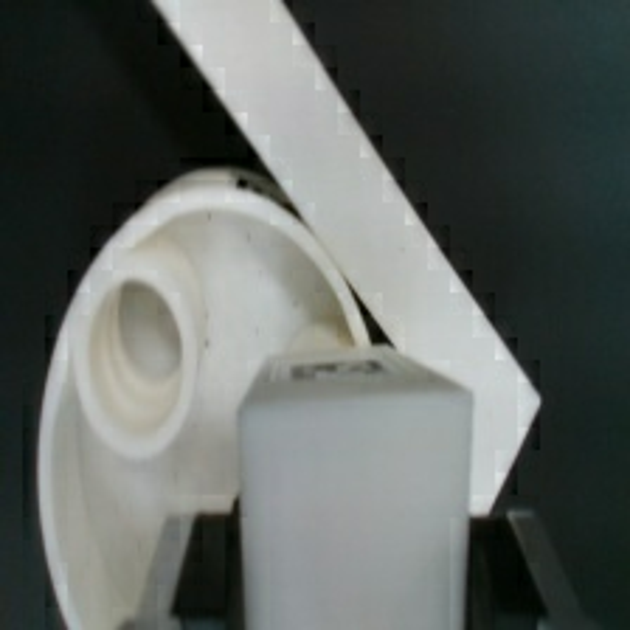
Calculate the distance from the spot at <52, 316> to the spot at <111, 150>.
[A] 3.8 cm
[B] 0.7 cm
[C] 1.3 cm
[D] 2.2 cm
[A]
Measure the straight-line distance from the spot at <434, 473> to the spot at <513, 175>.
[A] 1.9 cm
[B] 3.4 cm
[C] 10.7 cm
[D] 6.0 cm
[C]
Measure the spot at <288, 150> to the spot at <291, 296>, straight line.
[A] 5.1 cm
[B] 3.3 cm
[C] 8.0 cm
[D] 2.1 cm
[B]
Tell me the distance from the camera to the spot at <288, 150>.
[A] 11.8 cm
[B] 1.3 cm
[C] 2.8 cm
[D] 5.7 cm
[A]
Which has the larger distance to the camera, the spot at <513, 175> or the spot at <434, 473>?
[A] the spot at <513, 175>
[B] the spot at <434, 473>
[A]
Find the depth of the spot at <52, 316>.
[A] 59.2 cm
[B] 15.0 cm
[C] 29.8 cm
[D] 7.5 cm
[B]
